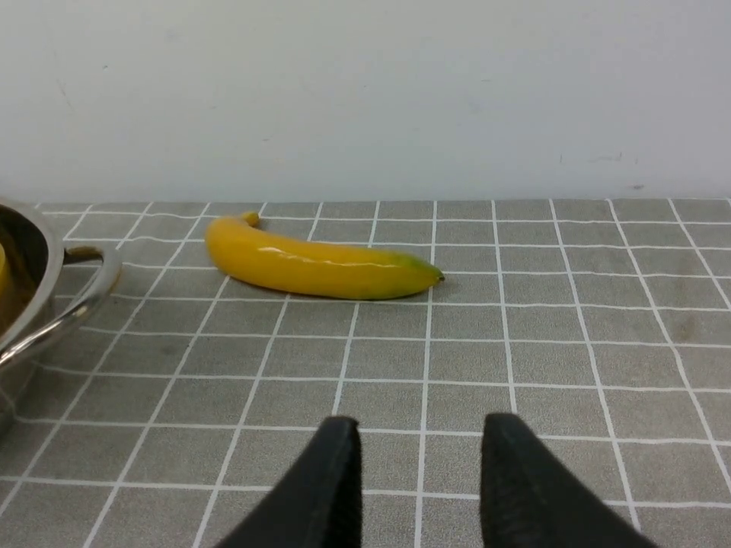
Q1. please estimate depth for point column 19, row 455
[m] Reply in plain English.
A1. The camera depth at point column 19, row 455 is 0.363 metres.

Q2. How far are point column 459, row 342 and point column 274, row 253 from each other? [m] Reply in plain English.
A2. The actual distance between point column 459, row 342 and point column 274, row 253 is close to 0.137 metres.

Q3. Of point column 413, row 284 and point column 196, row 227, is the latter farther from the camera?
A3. yes

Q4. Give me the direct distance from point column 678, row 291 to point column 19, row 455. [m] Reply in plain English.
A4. The 3D distance between point column 678, row 291 and point column 19, row 455 comes to 0.402 metres.

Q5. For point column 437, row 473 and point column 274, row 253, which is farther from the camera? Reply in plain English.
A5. Comparing point column 437, row 473 with point column 274, row 253, the object at greater depth is point column 274, row 253.

